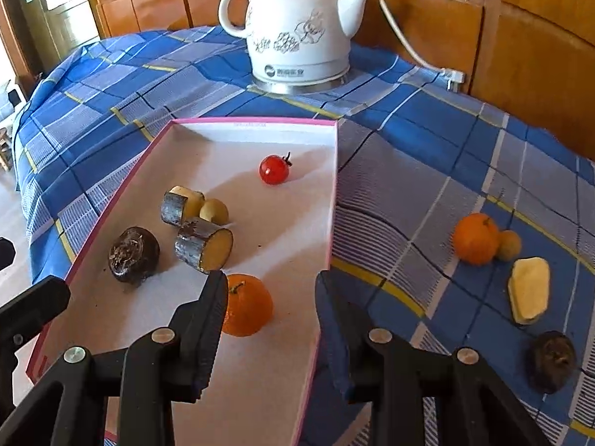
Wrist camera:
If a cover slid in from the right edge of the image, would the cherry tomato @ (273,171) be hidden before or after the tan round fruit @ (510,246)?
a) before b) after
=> b) after
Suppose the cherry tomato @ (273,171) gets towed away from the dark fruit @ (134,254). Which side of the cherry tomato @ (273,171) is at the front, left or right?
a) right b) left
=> a) right
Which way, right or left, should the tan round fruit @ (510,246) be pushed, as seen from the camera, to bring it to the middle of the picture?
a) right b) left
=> b) left
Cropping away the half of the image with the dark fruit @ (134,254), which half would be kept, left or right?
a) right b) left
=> a) right
